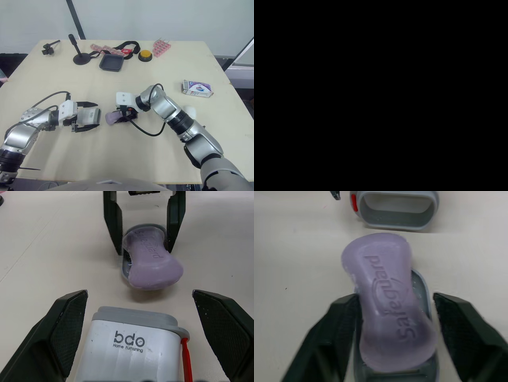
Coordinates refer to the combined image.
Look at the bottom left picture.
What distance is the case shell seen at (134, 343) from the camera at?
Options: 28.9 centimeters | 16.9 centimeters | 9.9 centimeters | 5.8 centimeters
9.9 centimeters
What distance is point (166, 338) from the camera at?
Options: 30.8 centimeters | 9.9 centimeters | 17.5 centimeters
9.9 centimeters
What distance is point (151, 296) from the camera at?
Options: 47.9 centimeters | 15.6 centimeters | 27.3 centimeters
15.6 centimeters
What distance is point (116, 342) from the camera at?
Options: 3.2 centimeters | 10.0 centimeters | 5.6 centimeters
10.0 centimeters
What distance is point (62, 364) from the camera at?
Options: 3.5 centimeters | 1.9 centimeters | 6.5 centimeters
6.5 centimeters
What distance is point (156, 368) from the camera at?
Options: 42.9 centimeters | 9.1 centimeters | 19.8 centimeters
9.1 centimeters
